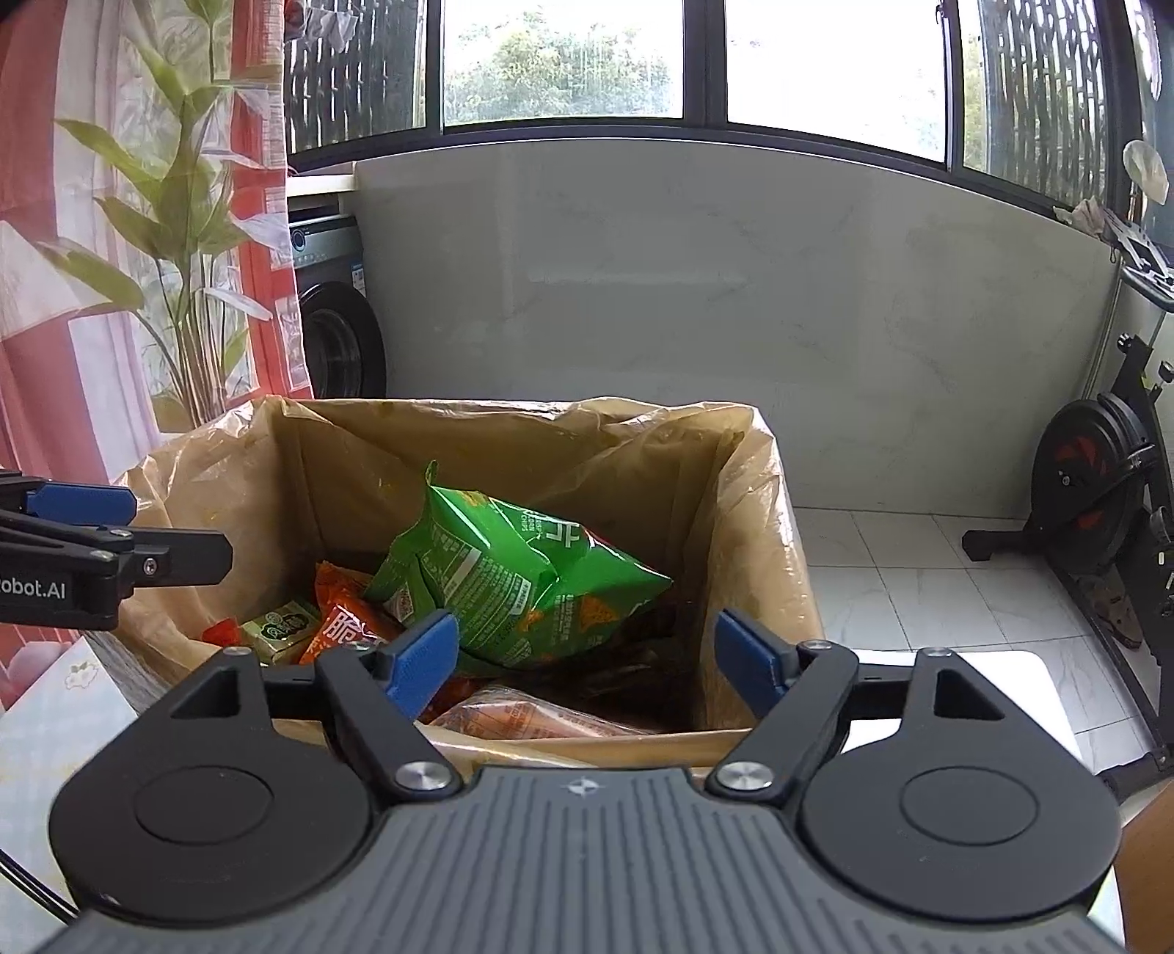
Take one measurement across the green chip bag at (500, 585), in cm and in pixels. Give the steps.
Actual span ≈ 10.7 cm
Edge pixels: (399, 535), (610, 639)
Apparent span = √((610 − 399)² + (639 − 535)²) = 235 px
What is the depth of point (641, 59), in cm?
112.4
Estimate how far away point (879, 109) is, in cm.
108.0
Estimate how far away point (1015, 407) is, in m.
1.269
